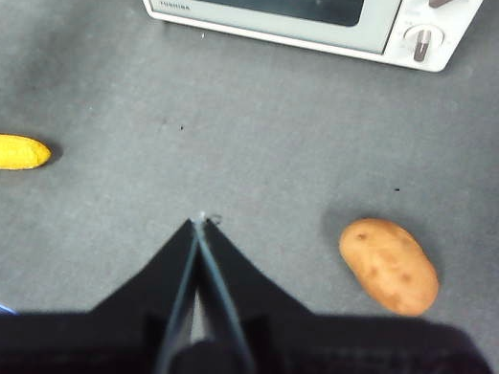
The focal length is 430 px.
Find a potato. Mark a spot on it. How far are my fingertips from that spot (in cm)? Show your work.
Where the fingertips would meet: at (199, 229), depth ≈ 13.4 cm
Potato: at (388, 264), depth ≈ 37.4 cm
Ahead = object depth - fingertip depth = 37.4 - 13.4 = 24.0 cm
Right of the fingertips ≈ 16.2 cm
Down from the fingertips ≈ 7.7 cm
Straight-line distance = √(ahead² + right² + down²) = √(24.0² + 16.2² + 7.7²) = 30.0 cm
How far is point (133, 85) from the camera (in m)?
0.56
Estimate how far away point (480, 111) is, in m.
0.48
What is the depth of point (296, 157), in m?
0.49
